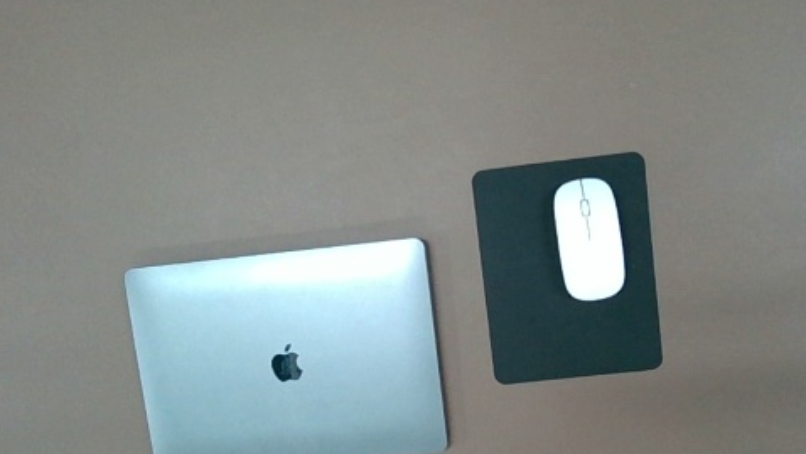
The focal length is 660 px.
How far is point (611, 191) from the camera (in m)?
0.604
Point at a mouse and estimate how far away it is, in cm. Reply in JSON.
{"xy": [585, 206], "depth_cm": 60.2}
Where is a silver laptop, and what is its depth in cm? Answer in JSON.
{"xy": [297, 356], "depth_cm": 64.5}
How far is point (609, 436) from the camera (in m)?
0.647
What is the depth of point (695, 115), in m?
0.611
